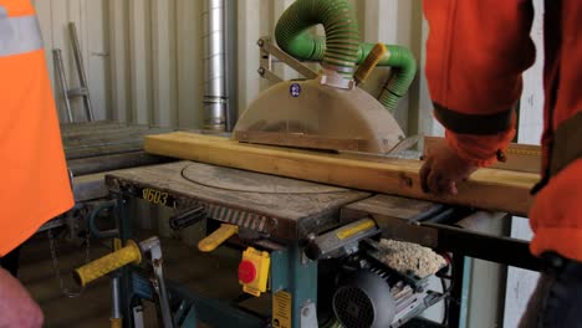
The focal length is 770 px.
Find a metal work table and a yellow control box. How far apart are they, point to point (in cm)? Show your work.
Metal work table: at (238, 204), depth: about 200.6 cm
Yellow control box: at (254, 271), depth: about 194.5 cm
Offset across the image: about 17.2 cm
Depth offset = 200.6 - 194.5 = 6.1 cm
Distance = sqrt(offset across the image^2 + depth offset^2) = sqrt(17.2^2 + 6.1^2) = 18.2 cm
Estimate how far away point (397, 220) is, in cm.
189.2
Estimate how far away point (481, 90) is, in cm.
149.9
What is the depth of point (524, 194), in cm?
193.2
